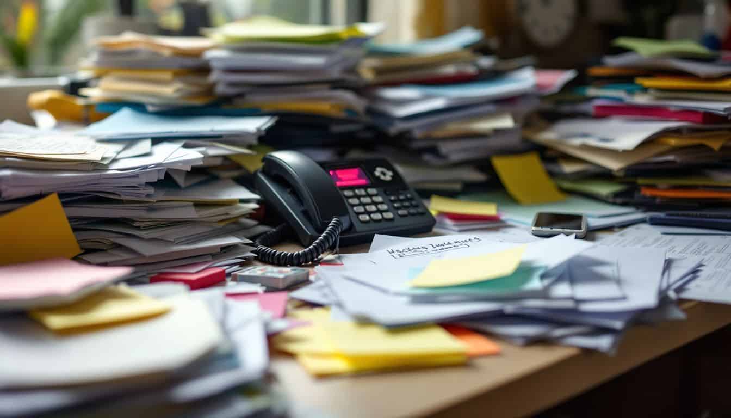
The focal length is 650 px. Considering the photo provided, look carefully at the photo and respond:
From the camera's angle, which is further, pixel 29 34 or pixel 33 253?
pixel 29 34

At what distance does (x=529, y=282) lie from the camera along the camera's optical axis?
2.01ft

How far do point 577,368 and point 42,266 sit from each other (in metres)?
0.51

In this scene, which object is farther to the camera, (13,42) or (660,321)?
(13,42)

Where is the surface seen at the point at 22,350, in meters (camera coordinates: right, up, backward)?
(-0.25, -0.10, -0.47)

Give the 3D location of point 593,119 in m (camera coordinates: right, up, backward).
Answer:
(0.44, 0.17, -1.25)

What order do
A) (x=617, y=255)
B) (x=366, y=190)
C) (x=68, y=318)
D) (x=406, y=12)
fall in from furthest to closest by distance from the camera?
(x=406, y=12) > (x=366, y=190) > (x=617, y=255) > (x=68, y=318)

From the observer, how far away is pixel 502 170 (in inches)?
46.4

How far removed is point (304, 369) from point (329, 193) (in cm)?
38

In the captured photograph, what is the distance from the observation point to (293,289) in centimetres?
70

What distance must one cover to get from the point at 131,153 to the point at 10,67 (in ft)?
7.26

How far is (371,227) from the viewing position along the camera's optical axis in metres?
0.88

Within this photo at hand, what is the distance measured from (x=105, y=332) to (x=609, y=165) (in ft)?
2.82

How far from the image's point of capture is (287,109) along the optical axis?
1.13 m

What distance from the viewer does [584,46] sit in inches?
80.4

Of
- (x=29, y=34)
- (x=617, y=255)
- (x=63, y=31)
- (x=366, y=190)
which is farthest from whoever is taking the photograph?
(x=63, y=31)

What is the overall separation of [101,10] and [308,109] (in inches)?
148

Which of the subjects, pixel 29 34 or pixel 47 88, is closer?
pixel 47 88

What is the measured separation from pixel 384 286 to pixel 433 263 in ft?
0.25

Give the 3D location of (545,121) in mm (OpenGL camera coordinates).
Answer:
(381, 186, -1381)

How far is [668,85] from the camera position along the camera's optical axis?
43.1 inches

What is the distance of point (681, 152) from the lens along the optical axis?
3.49 ft

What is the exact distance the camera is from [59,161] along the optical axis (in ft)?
2.40
